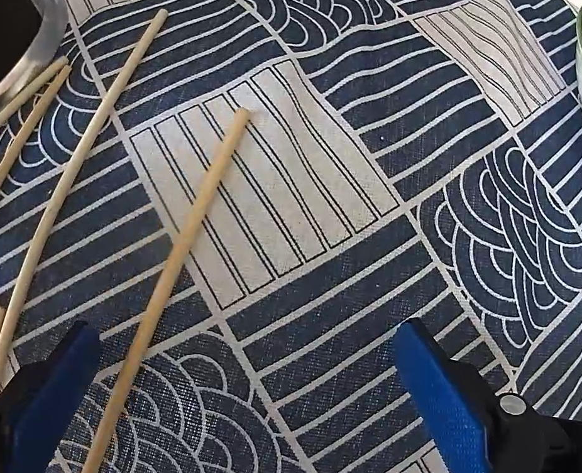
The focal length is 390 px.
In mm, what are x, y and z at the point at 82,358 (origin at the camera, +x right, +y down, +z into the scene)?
(-58, 35, 94)

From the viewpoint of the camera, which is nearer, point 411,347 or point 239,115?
point 411,347

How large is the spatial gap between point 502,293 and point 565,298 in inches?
1.46

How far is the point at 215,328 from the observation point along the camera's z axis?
11.7cm

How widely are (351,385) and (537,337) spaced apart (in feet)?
0.257

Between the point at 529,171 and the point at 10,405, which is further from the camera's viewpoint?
the point at 529,171

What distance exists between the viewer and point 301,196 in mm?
132

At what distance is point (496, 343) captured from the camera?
0.407 feet

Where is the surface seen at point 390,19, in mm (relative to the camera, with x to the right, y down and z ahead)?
(51, -103, 162)

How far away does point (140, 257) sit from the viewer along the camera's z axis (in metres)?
0.121

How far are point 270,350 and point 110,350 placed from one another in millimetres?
52

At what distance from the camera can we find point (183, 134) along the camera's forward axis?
0.440ft

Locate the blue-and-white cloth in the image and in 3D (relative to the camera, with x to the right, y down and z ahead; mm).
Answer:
(308,179), at (6, -19, 134)

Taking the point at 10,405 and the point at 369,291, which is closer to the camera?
the point at 10,405

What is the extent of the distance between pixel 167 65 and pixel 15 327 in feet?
0.389

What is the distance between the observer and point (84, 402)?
0.345 ft

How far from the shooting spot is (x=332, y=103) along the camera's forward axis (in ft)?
0.471

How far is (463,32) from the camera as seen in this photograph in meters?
0.164
